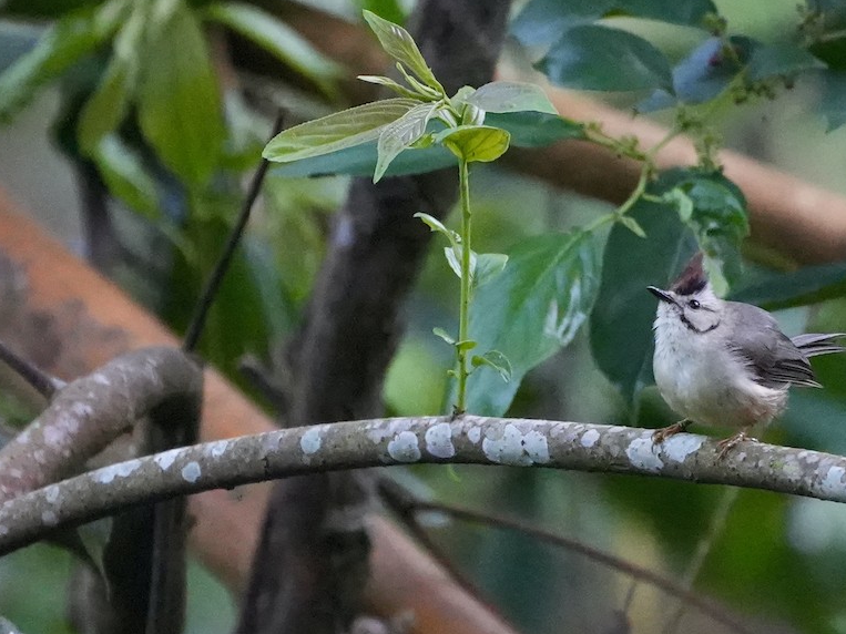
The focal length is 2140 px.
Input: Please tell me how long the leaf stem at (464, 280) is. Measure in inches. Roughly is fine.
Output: 5 inches
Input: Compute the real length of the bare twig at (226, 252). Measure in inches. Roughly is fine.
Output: 6 inches
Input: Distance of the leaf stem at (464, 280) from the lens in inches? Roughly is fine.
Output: 39 inches
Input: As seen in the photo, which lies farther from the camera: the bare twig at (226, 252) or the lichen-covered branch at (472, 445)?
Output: the bare twig
